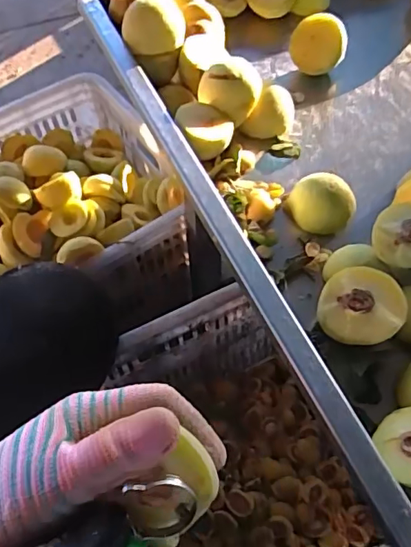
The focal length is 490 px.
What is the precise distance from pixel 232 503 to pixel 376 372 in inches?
10.79

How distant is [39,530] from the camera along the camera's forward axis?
202 mm

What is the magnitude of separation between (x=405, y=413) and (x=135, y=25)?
489 millimetres

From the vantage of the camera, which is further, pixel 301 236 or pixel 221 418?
pixel 221 418

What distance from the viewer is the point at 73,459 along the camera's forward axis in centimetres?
20.0

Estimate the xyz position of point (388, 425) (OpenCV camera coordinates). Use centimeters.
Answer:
(14.1, 11.8, 36.3)

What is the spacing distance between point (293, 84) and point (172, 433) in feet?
1.810

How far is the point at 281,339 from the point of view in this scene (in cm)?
37.4

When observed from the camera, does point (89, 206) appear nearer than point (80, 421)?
No

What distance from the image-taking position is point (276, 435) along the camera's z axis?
0.683m

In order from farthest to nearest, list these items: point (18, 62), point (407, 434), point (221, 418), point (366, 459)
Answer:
point (18, 62) → point (221, 418) → point (407, 434) → point (366, 459)

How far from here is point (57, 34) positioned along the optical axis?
1.446 m

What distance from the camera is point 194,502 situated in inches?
8.31

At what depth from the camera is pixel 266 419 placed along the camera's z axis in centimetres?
69.7

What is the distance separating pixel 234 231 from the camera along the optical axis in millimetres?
438

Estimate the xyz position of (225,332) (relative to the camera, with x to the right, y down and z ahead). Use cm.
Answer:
(2.8, 8.3, 65.7)

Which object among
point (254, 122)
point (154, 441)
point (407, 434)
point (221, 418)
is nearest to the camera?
point (154, 441)

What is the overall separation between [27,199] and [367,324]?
50.6 centimetres

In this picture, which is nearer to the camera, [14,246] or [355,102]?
[355,102]

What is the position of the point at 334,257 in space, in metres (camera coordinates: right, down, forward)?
(0.121, -0.011, 0.471)

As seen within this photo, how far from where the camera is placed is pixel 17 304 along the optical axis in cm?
48.5

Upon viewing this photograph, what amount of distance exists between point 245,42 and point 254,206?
0.310m

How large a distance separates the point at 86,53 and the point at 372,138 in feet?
3.371
